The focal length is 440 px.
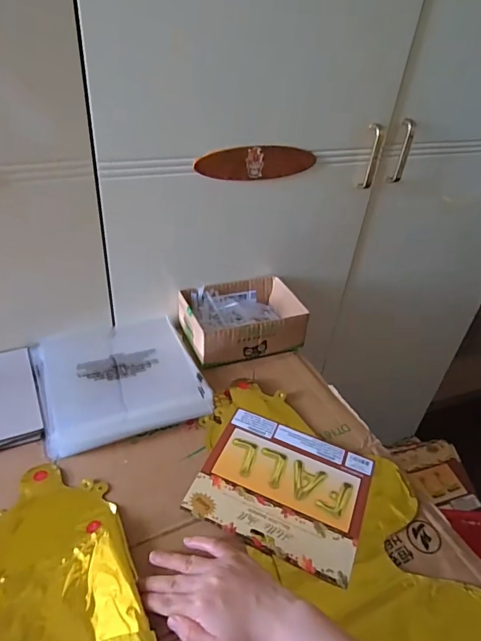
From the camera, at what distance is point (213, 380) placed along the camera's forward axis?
2.199ft

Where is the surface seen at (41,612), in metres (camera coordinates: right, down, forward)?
(-0.182, 0.267, 0.401)

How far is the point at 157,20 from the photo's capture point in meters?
0.659

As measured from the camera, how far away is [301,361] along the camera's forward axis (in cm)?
71.3

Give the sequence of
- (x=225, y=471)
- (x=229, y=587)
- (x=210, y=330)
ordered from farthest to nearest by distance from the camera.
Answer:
(x=210, y=330) > (x=225, y=471) > (x=229, y=587)

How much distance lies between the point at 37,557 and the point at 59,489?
0.078 metres

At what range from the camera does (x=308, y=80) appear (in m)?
0.703

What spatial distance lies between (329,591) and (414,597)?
0.086 metres

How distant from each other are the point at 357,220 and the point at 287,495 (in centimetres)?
51.0

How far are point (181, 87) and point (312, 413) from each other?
0.558 meters

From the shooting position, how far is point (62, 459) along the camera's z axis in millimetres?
538

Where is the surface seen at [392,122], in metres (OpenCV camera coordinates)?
(0.249, -0.325, 0.719)

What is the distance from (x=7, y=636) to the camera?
385mm

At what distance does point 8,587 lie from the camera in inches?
16.33

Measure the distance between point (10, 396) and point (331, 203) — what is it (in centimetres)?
58.8

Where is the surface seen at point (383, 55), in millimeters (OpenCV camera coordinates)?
(213, -395, 654)

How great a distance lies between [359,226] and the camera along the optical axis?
81.7 cm

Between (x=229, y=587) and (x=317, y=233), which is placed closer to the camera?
(x=229, y=587)

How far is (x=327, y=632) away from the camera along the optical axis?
37.2 centimetres

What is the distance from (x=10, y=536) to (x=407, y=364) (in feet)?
4.509

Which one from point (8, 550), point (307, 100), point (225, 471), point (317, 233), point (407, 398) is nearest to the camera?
point (8, 550)

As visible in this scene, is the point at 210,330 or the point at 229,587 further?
the point at 210,330

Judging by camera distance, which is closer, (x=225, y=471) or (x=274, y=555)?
(x=274, y=555)
